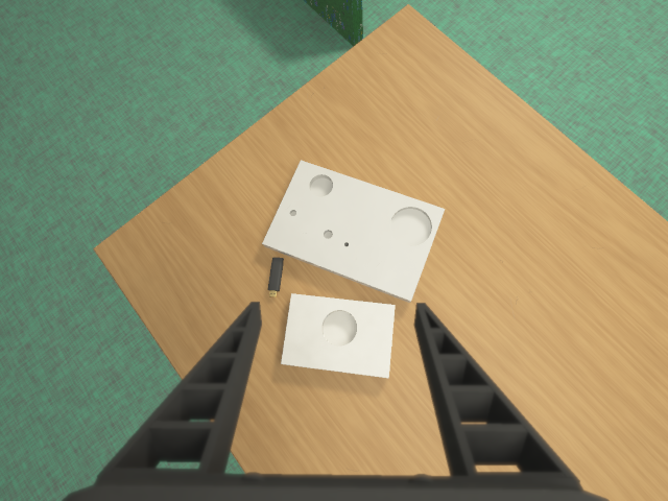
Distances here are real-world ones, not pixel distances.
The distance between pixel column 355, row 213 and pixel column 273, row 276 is 5 inches.
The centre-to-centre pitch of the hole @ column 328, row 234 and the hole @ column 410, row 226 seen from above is 4 inches.
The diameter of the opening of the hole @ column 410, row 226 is 2 inches.
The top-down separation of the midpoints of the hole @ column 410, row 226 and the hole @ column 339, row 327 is 5 inches.
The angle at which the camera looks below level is 74 degrees.
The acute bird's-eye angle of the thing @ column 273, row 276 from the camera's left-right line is 84 degrees.
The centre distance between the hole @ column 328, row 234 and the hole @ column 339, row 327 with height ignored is 4 inches.
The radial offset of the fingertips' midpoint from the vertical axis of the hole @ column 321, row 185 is 7 inches.
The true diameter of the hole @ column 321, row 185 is 1 inch.
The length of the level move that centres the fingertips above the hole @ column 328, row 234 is 5 inches.
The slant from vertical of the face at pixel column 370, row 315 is 90 degrees.
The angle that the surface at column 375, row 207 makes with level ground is 0 degrees.
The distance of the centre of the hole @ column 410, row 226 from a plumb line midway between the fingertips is 5 inches.
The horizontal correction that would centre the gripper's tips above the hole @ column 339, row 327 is 1 inch.
